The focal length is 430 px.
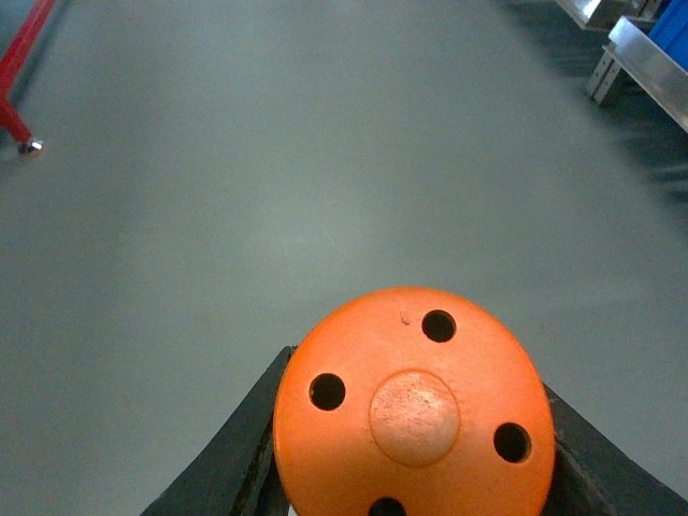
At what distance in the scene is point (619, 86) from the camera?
5.438 feet

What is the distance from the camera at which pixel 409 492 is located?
0.213ft

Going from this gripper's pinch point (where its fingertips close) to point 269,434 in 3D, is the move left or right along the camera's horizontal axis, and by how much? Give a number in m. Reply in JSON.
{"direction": "left", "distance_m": 0.025}

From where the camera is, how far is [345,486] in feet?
0.215

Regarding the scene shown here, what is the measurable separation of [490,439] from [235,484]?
39mm

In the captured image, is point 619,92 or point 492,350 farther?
point 619,92

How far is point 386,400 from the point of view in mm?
69

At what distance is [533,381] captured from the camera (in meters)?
0.102

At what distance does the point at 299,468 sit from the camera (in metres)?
0.067

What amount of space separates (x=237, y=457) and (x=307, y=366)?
1.8 centimetres

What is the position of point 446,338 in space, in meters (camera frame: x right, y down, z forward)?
(0.017, 0.012, 0.075)

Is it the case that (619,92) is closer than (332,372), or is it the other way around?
(332,372)

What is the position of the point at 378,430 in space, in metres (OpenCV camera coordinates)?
(0.004, 0.026, 0.068)

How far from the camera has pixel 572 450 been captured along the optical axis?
77 mm

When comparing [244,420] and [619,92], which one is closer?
[244,420]

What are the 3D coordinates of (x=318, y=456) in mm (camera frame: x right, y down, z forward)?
(-5, 30, 67)

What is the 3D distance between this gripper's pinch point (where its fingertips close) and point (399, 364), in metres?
0.031

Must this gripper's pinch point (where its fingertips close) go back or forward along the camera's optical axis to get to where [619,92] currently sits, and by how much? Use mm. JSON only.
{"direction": "forward", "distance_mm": 1605}

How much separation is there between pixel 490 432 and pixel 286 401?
3.3 cm

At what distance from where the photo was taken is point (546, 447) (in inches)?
3.08

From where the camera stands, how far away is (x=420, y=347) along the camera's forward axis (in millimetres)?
72

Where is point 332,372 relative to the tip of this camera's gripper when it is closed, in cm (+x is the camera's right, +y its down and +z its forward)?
(-1.2, -0.5, -2.9)

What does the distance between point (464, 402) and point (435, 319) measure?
0.015 m

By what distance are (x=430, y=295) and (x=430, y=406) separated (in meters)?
0.019
